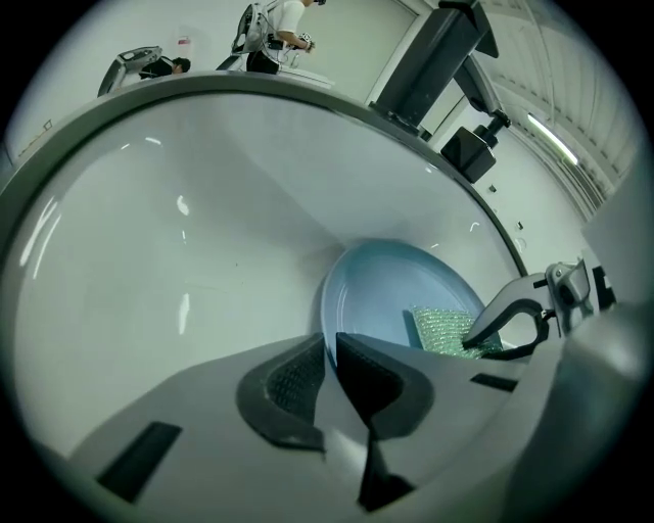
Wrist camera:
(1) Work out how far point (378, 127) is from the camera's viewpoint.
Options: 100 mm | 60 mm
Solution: 100 mm
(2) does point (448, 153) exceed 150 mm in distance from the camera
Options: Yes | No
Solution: Yes
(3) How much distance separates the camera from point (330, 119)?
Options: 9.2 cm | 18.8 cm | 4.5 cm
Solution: 9.2 cm
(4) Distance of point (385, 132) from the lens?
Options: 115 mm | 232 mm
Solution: 115 mm
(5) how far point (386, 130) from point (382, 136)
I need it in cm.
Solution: 1.0 cm
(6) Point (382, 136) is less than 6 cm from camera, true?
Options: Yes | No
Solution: No
